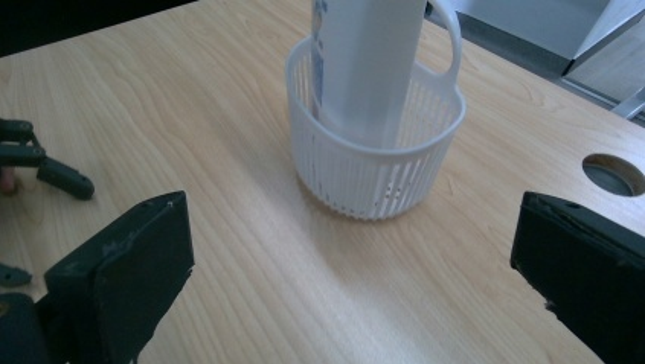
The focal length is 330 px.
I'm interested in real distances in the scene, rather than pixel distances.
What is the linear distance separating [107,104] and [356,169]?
30.2 cm

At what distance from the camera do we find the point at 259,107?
349 mm

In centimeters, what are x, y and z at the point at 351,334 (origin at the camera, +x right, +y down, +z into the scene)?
(1.8, 9.7, 21.1)

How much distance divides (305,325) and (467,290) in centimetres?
11.3

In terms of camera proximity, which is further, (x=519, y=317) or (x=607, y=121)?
(x=607, y=121)

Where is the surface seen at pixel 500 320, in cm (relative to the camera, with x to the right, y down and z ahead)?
(11.7, 9.1, 21.5)

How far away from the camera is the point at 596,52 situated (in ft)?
4.79

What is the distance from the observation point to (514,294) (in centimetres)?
22.6

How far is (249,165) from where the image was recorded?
0.30 m

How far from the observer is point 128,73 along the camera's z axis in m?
0.39

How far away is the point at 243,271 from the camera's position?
236 mm

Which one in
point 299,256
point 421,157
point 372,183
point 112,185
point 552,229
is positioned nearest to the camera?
point 552,229

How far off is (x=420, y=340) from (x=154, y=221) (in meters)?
0.19

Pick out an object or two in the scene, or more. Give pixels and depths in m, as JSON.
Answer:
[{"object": "basket", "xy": [372, 172], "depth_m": 0.203}, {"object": "bottle", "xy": [365, 61], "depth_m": 0.166}]

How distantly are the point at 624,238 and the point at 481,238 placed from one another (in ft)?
0.66

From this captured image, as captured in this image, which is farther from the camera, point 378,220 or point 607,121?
point 607,121

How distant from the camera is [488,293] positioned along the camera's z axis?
22.6cm

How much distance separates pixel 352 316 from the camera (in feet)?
0.71
